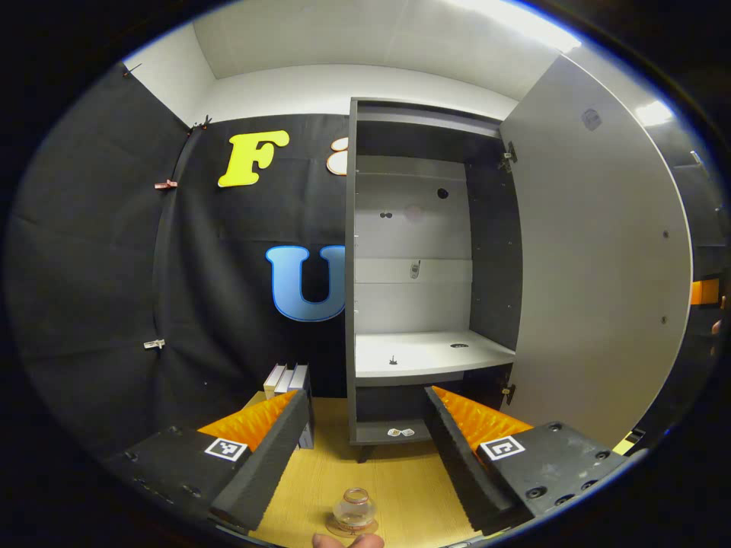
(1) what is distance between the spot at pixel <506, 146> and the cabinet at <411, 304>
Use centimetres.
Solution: 55.5
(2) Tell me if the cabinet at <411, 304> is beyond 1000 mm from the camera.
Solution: no
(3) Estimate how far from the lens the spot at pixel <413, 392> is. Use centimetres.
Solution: 64.4
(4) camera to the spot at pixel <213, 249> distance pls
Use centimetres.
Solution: 78.7
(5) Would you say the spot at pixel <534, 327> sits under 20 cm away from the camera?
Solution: no
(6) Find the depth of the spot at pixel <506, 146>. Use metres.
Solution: 0.431
